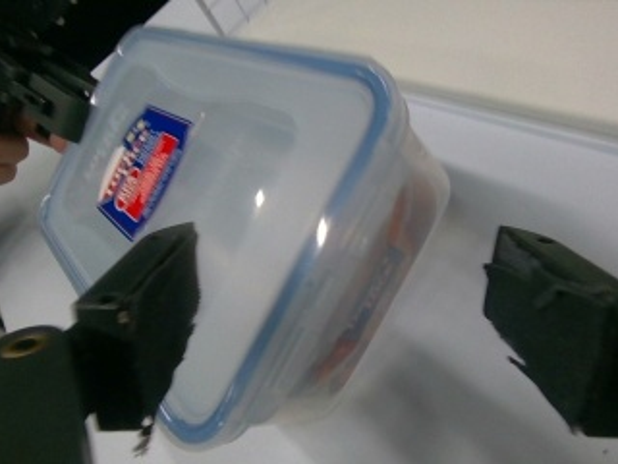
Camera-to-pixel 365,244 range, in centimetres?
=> 13.0 cm
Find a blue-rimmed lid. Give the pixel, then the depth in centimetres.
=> 230,194, 15.8 cm
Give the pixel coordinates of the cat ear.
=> I don't see a cat ear.
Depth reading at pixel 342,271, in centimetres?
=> 12.6 cm
